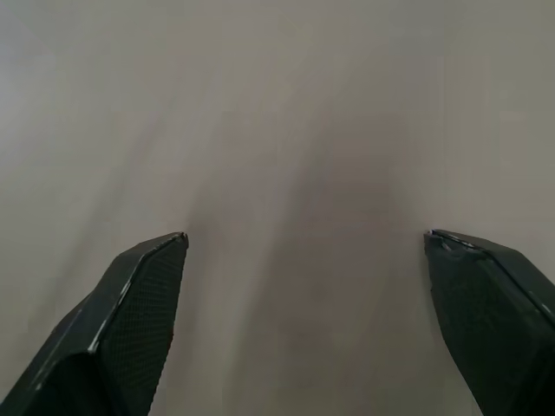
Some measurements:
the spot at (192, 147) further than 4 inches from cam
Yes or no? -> Yes
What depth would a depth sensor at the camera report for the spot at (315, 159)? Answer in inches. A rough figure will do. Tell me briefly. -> Approximately 5 inches.
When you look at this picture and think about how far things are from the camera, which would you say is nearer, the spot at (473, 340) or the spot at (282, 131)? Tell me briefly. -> The spot at (473, 340) is nearer.
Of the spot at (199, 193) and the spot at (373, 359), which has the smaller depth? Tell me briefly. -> the spot at (373, 359)
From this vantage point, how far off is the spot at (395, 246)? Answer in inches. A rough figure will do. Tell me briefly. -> Looks like 4 inches.
